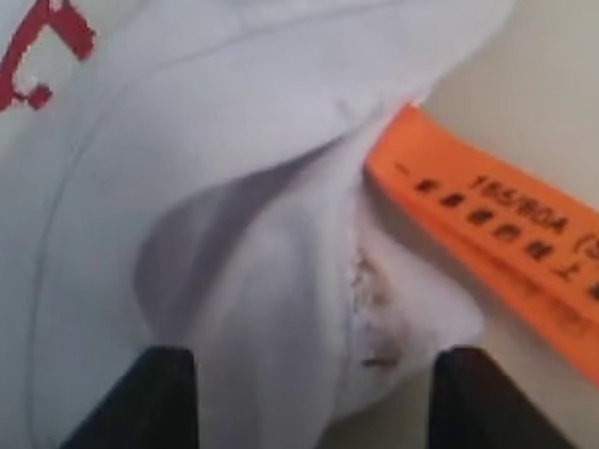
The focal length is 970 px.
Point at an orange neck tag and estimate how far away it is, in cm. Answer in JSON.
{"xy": [582, 279], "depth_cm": 12.0}
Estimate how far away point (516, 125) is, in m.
0.160
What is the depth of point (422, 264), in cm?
14.8
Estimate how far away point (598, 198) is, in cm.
14.8
